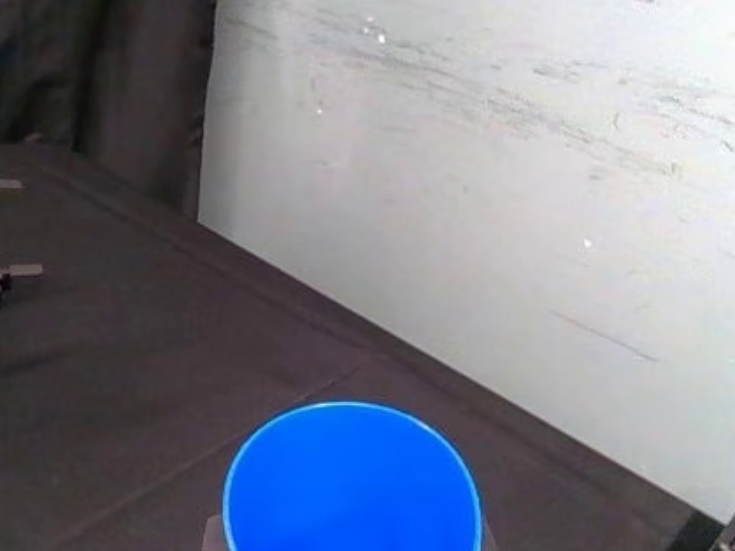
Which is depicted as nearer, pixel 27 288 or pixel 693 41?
pixel 27 288

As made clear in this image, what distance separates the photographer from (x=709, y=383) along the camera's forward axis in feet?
2.280

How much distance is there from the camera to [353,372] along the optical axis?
1.765ft

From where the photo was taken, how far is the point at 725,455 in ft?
2.300

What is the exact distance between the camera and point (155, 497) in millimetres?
391

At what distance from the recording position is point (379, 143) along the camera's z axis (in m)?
0.883

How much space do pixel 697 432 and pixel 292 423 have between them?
0.660 meters

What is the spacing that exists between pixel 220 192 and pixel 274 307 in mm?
559

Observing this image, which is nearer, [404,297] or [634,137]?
[634,137]

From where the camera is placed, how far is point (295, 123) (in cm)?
96.9

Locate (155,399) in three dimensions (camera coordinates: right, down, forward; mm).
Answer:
(-148, 87, 468)

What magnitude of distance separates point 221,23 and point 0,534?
839 mm

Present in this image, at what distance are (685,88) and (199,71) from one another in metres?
0.565

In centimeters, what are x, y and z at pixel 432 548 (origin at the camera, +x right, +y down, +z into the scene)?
(1.6, 6.9, 17.2)

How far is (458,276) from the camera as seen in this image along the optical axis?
2.803 ft

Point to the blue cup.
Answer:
[351,539]

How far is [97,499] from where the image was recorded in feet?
1.252
